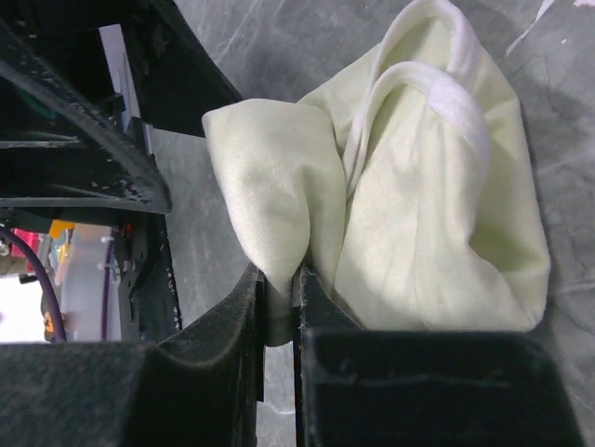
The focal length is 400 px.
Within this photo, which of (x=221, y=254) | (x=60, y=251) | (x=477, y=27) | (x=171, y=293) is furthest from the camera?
(x=60, y=251)

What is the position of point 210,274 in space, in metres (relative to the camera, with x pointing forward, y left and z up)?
(0.247, 0.053, -0.031)

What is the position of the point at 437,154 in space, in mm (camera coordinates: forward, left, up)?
(92, -32, 16)

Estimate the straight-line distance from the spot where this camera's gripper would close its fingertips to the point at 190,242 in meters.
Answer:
0.151

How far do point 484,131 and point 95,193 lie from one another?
13.3 cm

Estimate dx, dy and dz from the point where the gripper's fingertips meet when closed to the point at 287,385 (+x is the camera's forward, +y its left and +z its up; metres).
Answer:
(0.020, 0.001, -0.050)

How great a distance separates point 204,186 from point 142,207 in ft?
0.428

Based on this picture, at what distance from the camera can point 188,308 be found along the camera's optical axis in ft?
0.889

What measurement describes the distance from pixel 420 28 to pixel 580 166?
0.063 metres

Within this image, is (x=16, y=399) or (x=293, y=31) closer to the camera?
(x=16, y=399)

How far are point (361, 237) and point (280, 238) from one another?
0.084 feet

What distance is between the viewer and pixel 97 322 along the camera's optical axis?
1.579 feet

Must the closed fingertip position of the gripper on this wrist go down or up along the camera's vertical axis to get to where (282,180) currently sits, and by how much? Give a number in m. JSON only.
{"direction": "up", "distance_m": 0.032}

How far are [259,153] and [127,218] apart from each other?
0.289 m

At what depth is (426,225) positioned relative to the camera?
0.093 metres

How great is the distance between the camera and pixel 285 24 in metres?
0.210

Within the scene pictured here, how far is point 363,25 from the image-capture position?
0.159 m

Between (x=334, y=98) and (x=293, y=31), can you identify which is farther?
(x=293, y=31)

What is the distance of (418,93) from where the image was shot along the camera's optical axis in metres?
0.112

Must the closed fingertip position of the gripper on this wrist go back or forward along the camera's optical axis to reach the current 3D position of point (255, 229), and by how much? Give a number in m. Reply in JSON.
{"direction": "back", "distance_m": 0.020}

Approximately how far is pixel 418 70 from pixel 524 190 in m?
0.043

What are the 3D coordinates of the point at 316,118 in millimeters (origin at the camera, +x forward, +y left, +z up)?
(148, -7, 38)

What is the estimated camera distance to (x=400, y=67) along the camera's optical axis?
0.117 metres

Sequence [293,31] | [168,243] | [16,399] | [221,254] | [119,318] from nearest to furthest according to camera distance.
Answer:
1. [16,399]
2. [293,31]
3. [221,254]
4. [168,243]
5. [119,318]

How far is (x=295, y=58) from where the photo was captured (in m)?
0.199

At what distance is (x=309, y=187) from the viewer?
135 mm
